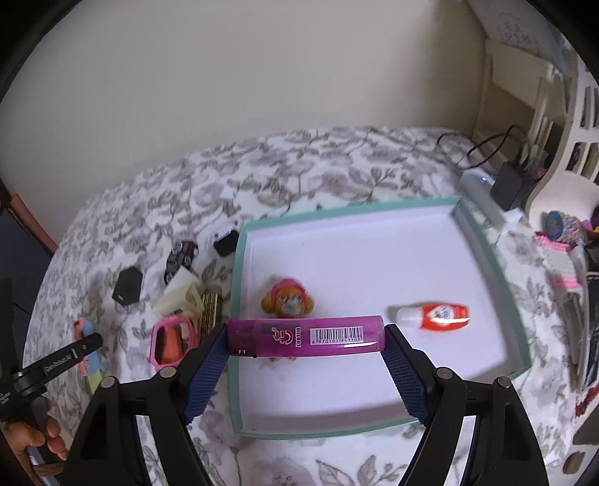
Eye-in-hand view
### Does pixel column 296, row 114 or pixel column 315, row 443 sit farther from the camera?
pixel column 296, row 114

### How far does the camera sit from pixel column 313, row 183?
about 337 mm

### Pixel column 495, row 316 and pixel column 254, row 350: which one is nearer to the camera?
pixel column 254, row 350

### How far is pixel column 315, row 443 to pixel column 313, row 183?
about 334 mm

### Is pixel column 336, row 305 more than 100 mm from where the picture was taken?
yes

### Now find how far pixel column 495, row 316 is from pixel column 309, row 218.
about 250 mm

